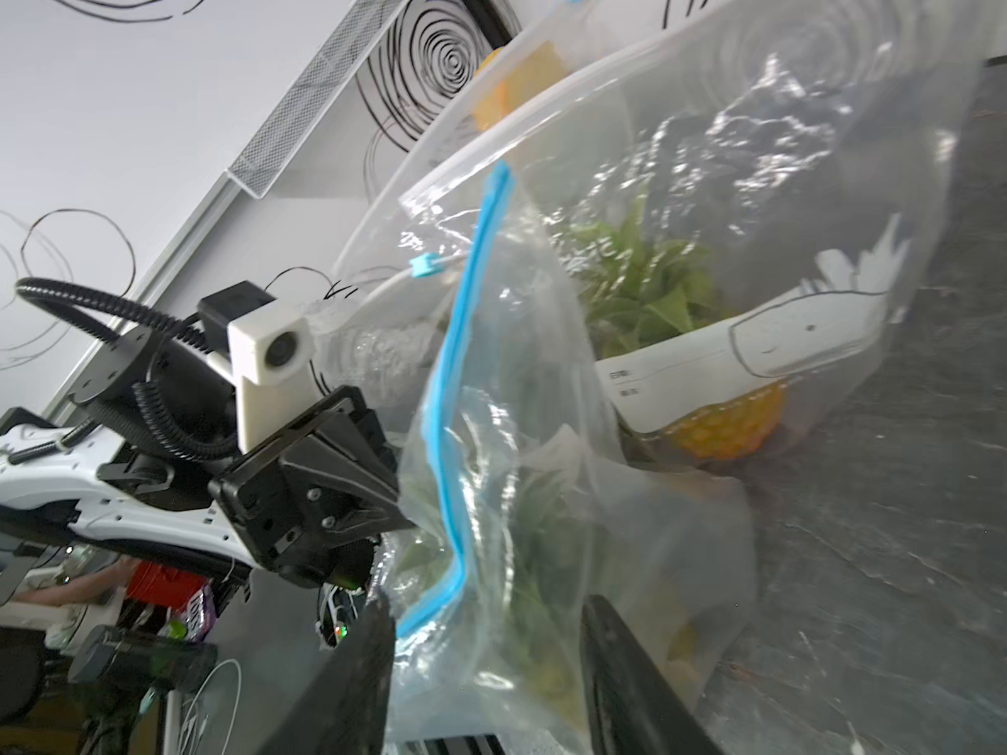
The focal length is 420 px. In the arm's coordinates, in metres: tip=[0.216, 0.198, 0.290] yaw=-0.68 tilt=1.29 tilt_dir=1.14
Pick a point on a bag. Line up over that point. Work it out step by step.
Bag: pixel (732, 166)
Where the gripper would land: (787, 728)
Offset right in the image: about 0.097 m, after correcting for the viewing angle (in raw pixels, the point is left of the landing spot)
Offset up in the image: about 0.166 m
Image right, in the arm's axes = (cos(yaw), sin(yaw)) = (cos(-0.68), sin(-0.68)) = (0.778, -0.629)
Image up, in the arm's axes = (-sin(yaw), cos(yaw)) = (0.629, 0.778)
Move = offset right * image right + offset up * image up = 0.097 * (0.778, -0.629) + 0.166 * (0.629, 0.778) = (0.180, 0.068) m
Target = tip + move = (0.216, 0.198) + (0.180, 0.068) = (0.396, 0.266) m
Distance to move = sqrt(0.180^2 + 0.068^2) = 0.192 m
Lined up before moving (within 0.02 m)? 0.192 >= 0.02, so no
